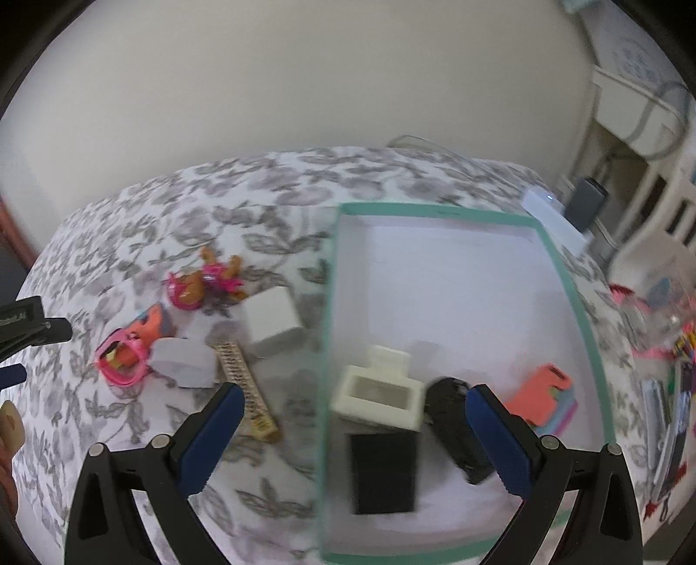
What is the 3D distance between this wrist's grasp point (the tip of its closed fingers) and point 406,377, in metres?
0.051

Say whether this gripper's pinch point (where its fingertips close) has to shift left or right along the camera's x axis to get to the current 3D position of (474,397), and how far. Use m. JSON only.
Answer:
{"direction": "right", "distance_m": 0.048}

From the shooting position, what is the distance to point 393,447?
0.136m

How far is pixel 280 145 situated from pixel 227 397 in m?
0.471

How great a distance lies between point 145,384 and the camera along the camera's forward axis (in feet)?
0.611

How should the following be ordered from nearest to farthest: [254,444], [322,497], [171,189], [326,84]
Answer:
[322,497]
[254,444]
[326,84]
[171,189]

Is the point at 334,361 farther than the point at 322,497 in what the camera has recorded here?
Yes

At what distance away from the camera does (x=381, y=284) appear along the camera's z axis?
235 mm

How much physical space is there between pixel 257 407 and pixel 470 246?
248 mm

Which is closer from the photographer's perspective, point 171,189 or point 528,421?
point 528,421

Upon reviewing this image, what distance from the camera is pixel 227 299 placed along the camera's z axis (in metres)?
0.235

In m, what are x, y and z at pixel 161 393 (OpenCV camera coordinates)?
(-0.169, 0.077, 0.183)

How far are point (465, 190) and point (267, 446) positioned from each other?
0.373 m

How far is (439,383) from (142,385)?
255mm

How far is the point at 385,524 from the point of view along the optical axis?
13.2 centimetres

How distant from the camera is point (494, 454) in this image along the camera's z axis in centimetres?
7.4

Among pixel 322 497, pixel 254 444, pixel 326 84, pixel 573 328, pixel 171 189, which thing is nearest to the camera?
pixel 322 497

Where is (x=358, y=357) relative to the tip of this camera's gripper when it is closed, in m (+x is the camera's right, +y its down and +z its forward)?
(0.003, 0.001, 0.070)

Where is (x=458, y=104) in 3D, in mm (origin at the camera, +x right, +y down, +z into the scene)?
(180, -345, 334)

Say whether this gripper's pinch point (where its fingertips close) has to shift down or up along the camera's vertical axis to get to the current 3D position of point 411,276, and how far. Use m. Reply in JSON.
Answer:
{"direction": "up", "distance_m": 0.064}

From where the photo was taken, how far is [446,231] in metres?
0.270

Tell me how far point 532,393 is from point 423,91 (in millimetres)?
452

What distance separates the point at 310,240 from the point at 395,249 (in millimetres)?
88

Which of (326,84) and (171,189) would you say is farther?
(171,189)

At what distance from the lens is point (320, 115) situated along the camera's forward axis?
1.221 feet

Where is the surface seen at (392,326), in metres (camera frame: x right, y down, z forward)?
(0.031, 0.016, 0.213)

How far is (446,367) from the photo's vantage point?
0.191m
